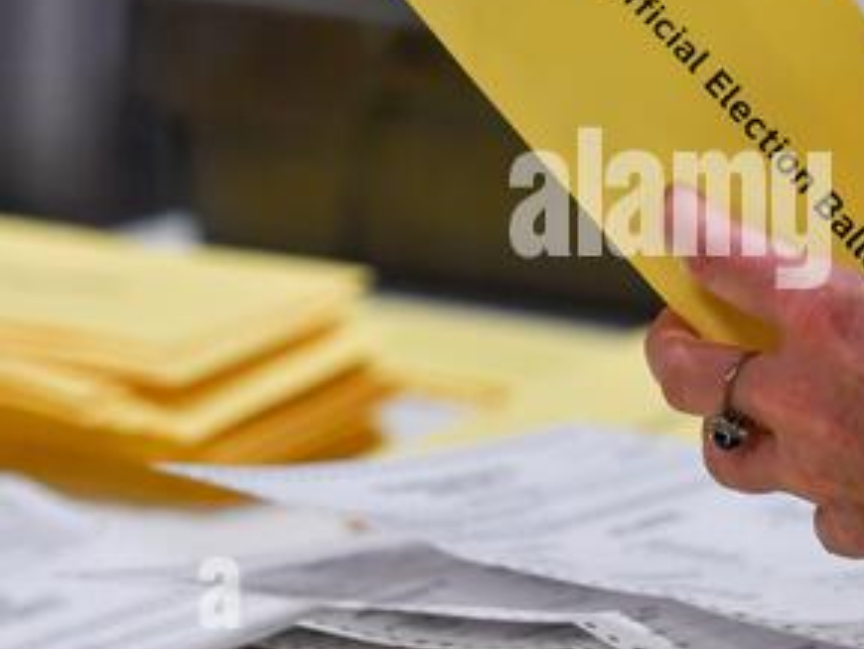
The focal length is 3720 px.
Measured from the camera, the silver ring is 0.857 meters away.
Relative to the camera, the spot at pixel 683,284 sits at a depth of 0.852 meters.
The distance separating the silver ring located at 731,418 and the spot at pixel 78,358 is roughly 0.325 meters.
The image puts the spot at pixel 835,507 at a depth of 0.849 meters.
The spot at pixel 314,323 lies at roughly 1.177 meters from the camera.
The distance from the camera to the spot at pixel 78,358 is 1.120 meters.
